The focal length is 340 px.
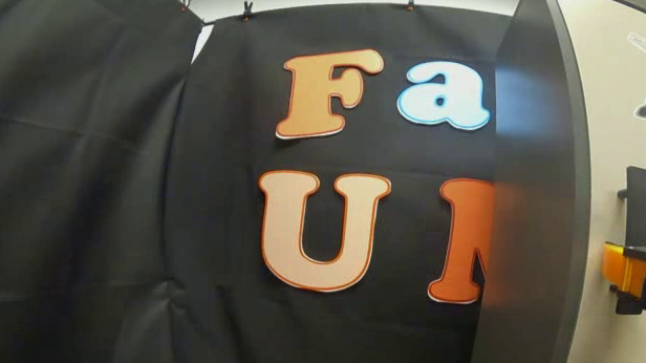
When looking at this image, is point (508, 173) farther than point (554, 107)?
Yes

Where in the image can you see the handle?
[638,205]

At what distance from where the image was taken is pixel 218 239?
2.920ft

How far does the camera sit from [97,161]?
68.9cm

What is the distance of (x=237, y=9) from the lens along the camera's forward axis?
1.083 m

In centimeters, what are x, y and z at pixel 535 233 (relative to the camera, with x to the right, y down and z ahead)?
(28.0, 6.8, 37.5)

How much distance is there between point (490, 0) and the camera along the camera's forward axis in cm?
91.5

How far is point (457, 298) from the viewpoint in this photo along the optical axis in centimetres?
68.8

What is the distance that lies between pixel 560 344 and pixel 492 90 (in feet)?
2.631

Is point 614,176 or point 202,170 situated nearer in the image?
point 614,176

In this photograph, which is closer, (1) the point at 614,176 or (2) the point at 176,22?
(1) the point at 614,176

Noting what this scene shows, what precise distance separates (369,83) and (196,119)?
20.69 inches

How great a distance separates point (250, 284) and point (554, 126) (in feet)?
2.617

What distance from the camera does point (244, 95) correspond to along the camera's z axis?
38.51 inches

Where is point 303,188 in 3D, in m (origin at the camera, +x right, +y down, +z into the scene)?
(-0.050, 0.019, 0.862)

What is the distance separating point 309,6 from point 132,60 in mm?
608

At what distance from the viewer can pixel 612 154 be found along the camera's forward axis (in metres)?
0.258

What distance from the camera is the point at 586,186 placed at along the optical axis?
267 millimetres
